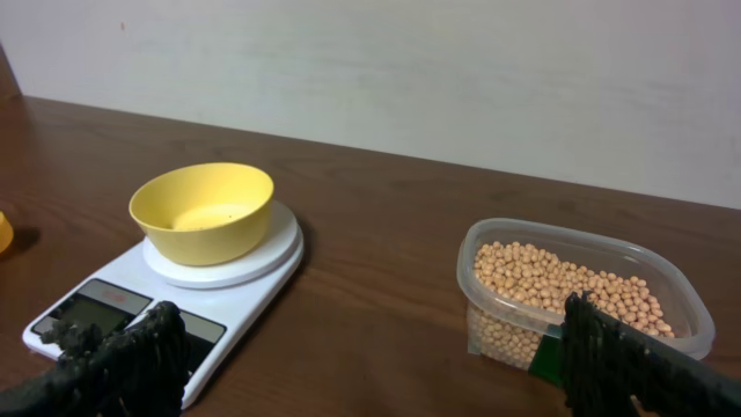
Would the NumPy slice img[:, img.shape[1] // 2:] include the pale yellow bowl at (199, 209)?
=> no
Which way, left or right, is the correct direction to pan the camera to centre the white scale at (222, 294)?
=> left
